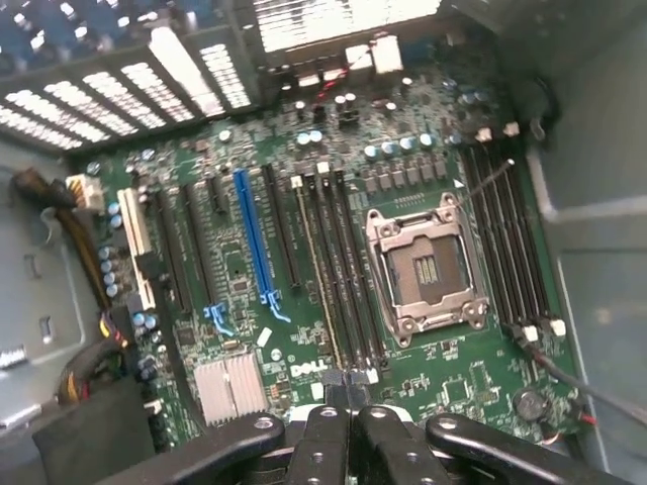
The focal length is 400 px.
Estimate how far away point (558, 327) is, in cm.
27.5
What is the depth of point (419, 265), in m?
0.290
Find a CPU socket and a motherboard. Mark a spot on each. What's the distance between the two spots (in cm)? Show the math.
CPU socket: pixel (426, 268), depth ≈ 29.0 cm
Motherboard: pixel (351, 227), depth ≈ 28.7 cm
Difference across the image ≈ 6.2 cm
Depth difference = 29.0 - 28.7 = 0.3 cm
Total distance = sqrt(difference across the image^2 + depth difference^2) = sqrt(6.2^2 + 0.3^2) = 6.2 cm
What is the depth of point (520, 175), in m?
0.293
